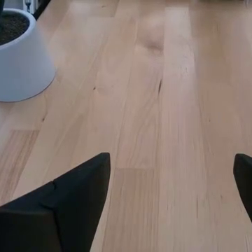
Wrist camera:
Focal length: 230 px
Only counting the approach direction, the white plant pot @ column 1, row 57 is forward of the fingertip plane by 16 cm.
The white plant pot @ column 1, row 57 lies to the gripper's left.
